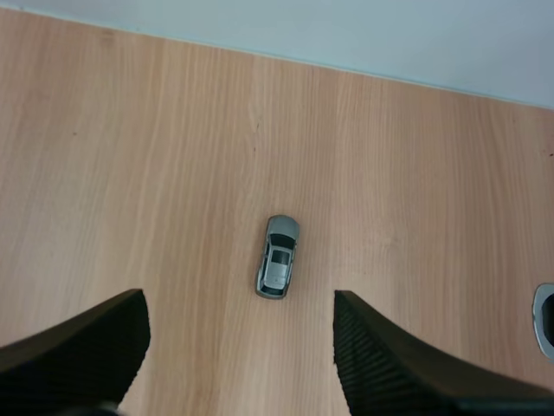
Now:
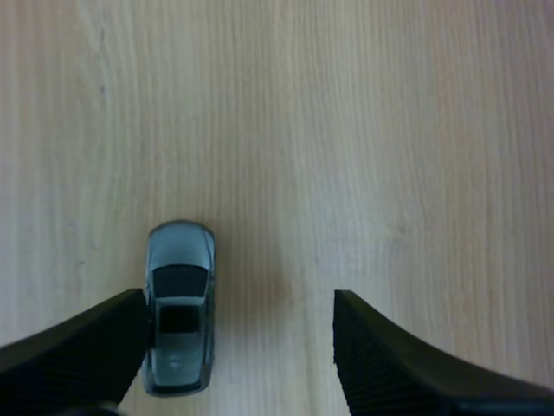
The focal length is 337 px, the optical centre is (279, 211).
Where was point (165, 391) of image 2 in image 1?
[267, 291]
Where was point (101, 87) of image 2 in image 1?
[255, 149]
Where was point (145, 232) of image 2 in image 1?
[266, 219]
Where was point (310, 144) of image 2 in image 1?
[350, 188]
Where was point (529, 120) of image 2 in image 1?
[472, 192]
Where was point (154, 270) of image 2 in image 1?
[270, 234]
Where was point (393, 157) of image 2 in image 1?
[393, 201]
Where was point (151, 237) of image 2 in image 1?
[269, 220]
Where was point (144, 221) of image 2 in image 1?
[266, 214]
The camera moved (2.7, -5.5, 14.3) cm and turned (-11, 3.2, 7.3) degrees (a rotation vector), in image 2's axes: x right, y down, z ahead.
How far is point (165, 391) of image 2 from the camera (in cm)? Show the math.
Match in image 1: (267, 291)
Lens distortion: small
Corrected for the turn = (267, 291) rotated by (11, -3.2, -7.3) degrees = (255, 227)
Disparity in y = 227 − 391 = -164 px
Pixels from centre = 227 − 211 = 16 px
Depth = (focal length × move down − pixels from centre × move ahead) ÷ disparity = (337 × (-5.5) − 16 × 14.3) ÷ (-164) = (-1853.5 − 228.8) ÷ (-164) = -2082.3 ÷ (-164) = 12.7 cm
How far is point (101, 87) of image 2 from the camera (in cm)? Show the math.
Match in image 1: (255, 149)
Lens distortion: small
Corrected for the turn = (255, 149) rotated by (11, -3.2, -7.3) degrees = (222, 83)
Disparity in x = 222 − 101 = 121 px
Pixels from centre = 222 − 279 = -57 px
Depth = (focal length × move right − pixels from centre × move ahead) ÷ disparity = (337 × 2.7 − (-57) × 14.3) ÷ 121 = (909.9 − (-815.1)) ÷ 121 = 1725 ÷ 121 = 14.3 cm
